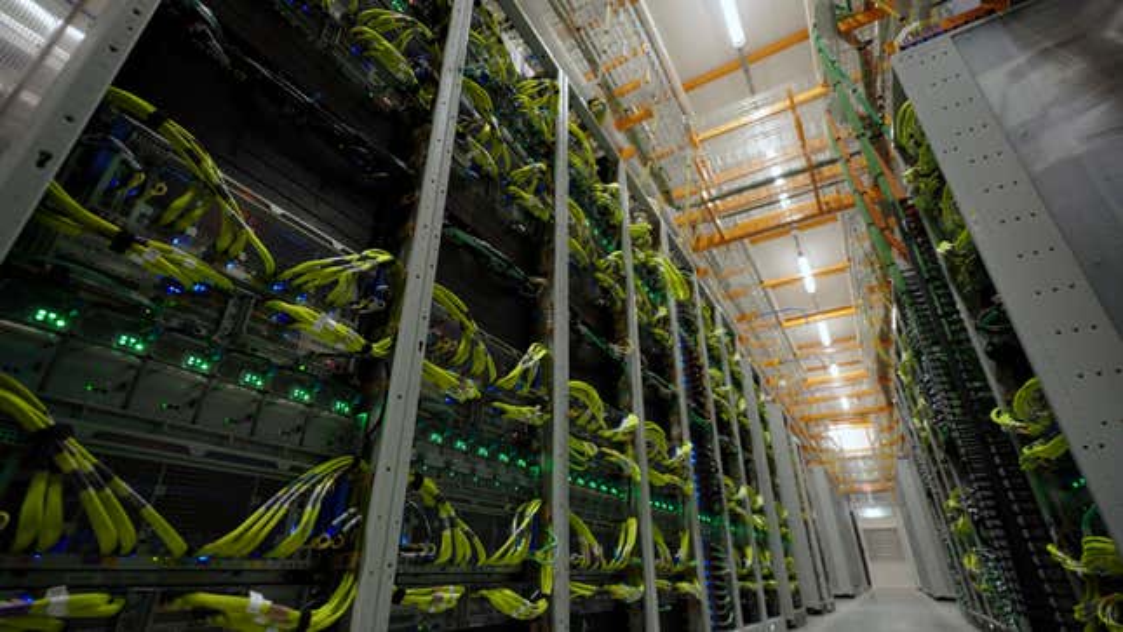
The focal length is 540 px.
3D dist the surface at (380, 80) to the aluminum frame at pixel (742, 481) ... 3.78 meters
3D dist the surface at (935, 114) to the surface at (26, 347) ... 3.28 meters
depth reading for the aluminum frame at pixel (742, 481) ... 4.32 meters
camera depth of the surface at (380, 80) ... 2.21 meters
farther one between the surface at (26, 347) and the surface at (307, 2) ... the surface at (307, 2)
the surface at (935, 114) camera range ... 2.26 meters
